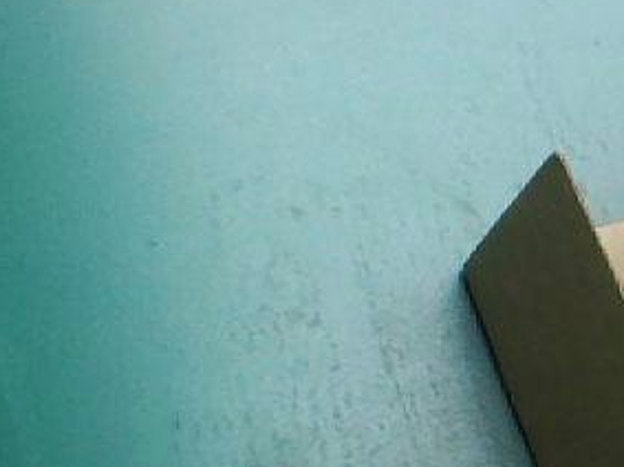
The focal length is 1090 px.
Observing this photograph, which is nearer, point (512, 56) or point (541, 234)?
point (541, 234)

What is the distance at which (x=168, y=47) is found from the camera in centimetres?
52.4

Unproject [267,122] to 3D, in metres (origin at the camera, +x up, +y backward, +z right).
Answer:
(0.052, -0.508, -0.021)

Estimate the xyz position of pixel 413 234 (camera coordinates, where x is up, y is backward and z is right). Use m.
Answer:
(-0.001, -0.486, 0.045)

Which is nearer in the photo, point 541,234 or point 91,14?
point 541,234

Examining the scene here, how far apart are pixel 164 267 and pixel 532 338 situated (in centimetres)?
15.9

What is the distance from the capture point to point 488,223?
1.609 ft

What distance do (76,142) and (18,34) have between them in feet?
0.224

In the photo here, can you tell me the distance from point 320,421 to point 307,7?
209 mm

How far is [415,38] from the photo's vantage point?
532 millimetres

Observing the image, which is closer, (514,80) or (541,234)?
(541,234)

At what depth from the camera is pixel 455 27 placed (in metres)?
0.536

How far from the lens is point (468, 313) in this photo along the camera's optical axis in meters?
0.471

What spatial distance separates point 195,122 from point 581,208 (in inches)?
7.87

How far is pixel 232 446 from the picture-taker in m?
0.441

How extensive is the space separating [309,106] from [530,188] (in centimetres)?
14.0

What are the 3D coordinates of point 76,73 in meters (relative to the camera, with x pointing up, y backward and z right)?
(0.076, -0.516, -0.112)

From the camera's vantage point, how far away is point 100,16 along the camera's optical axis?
53.0cm

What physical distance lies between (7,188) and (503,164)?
0.739 feet

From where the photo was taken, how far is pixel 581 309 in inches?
15.22

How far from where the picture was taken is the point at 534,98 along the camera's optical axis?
1.707ft
